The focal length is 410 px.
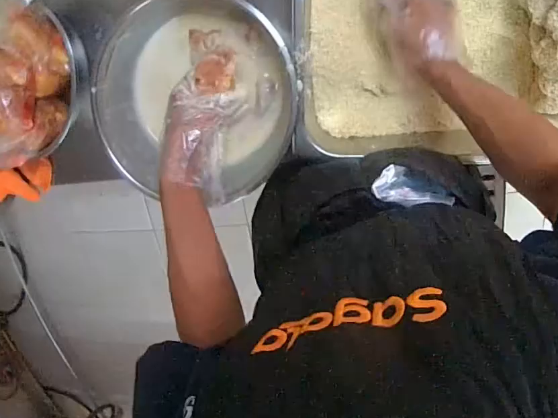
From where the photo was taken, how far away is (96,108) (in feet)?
1.65

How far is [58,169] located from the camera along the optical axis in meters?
2.09

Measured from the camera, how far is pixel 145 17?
0.50m

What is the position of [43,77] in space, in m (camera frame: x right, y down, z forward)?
(-0.346, -0.162, 0.497)

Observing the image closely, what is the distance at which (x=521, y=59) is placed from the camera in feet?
1.64

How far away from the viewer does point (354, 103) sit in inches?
21.28

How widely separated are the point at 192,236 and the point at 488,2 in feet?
1.67

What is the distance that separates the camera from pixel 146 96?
1.857 feet

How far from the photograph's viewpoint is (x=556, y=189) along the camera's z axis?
320 millimetres

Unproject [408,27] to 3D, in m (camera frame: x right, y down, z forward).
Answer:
(0.154, -0.220, 0.448)

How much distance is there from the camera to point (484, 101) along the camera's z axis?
1.235ft

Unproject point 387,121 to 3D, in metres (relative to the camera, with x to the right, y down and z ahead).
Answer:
(0.150, -0.121, 0.551)

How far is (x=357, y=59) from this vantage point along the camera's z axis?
51.2 cm
